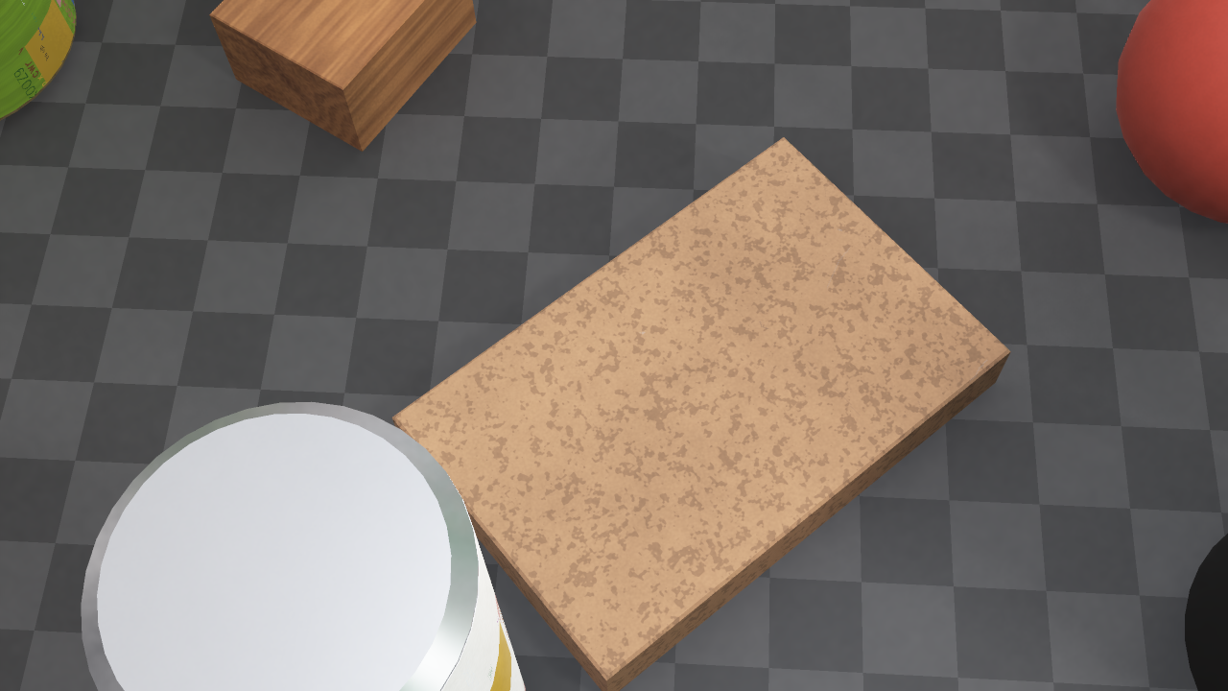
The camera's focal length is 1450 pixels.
Tell me the distance from the viewpoint to pixel <500, 589>. A rough figure will do. Use a full sentence.

From the lens, pixel <500, 589> is about 0.36 m away.

depth from camera for pixel <1014, 561>
A rough figure will do. Use a full sentence.

Pixel <1014, 561> has a depth from the camera of 0.36 m.

Quick one: depth of the box at <699, 409>? A rough figure will do. Use a full sentence.

The box at <699, 409> appears at a camera distance of 0.36 m.

How far do you reckon the box at <699, 409> is from pixel <67, 590>? A rough figure will do. Use a full sentence.

The distance of the box at <699, 409> from pixel <67, 590> is about 0.16 m.

Can you estimate how far pixel <912, 589> is from pixel <1014, 561>? A rough figure will do. Use a full sentence.

The Euclidean distance from pixel <1014, 561> to pixel <912, 589> measures 0.03 m.

Checking: how far is pixel <67, 590> from my camera right now? A rough figure will do. Use a full sentence.

The camera sees pixel <67, 590> at a depth of 0.36 m.

Given pixel <551, 479> and pixel <460, 508>, return the one closer to the camera. Use a full sentence.

Of pixel <551, 479> and pixel <460, 508>, the one in front from the camera's view is pixel <460, 508>.

Find the distance between pixel <912, 589> and the camera. A rough figure will do. Use a full sentence.

The camera is separated from pixel <912, 589> by 0.36 m.

